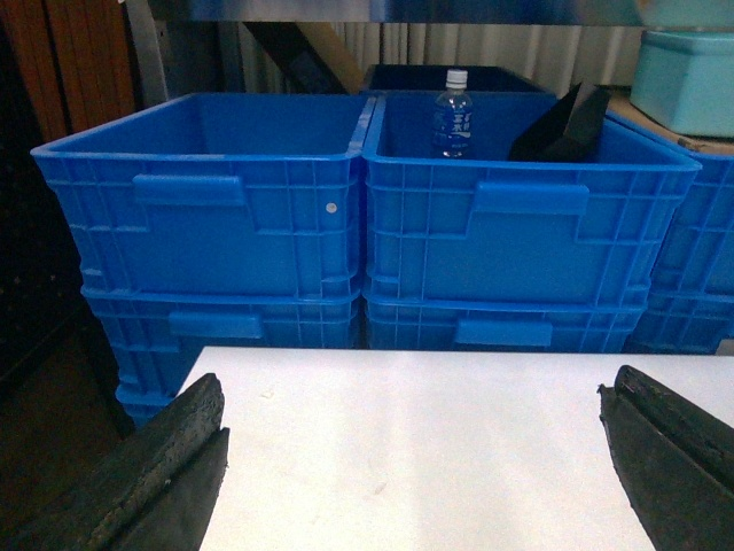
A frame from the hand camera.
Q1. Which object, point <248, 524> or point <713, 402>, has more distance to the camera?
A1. point <713, 402>

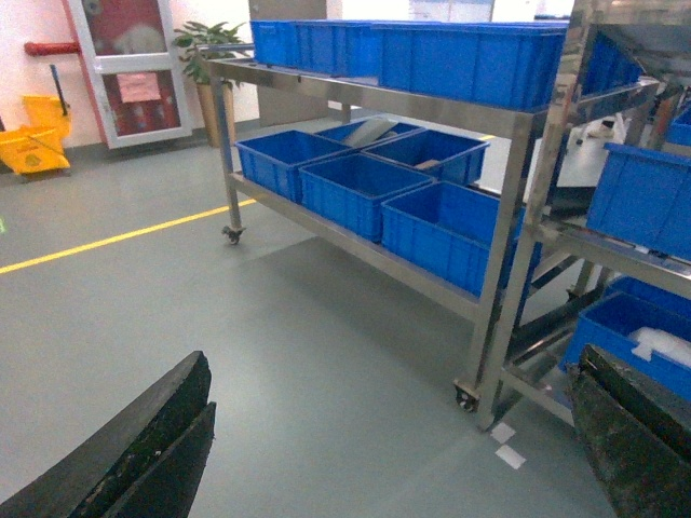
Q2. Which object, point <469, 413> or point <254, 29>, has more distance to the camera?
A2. point <254, 29>

